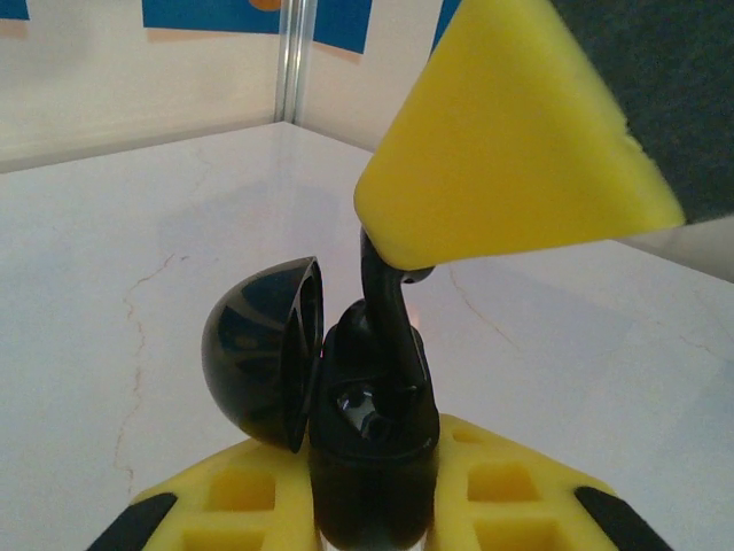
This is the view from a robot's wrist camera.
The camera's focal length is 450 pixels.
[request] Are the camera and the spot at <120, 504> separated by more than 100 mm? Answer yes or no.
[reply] yes
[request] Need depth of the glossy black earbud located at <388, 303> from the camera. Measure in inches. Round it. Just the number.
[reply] 3
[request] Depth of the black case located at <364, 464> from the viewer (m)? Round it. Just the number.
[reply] 0.06
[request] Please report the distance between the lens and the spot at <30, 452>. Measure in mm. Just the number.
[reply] 208
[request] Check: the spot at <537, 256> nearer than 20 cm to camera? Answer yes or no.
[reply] no
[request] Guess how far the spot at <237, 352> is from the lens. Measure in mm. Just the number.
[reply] 62
